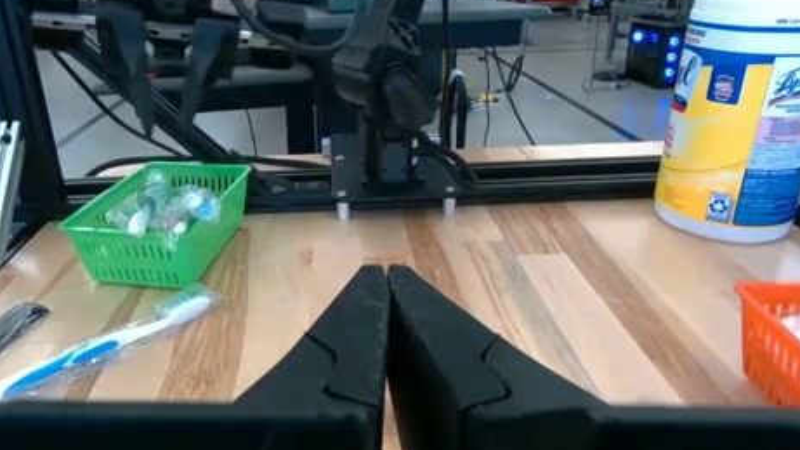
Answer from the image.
- what sideways move puts the gripper in line with the red basket at (792, 377)? [centimetres]
= right 22.9
- By how much should the gripper move forward to bring its tips level with the red basket at (792, 377)? [centimetres]
= 14.3
- Given the wrist camera frame, should the end effector be moved up or down to point directly at the red basket at (792, 377)?
= down
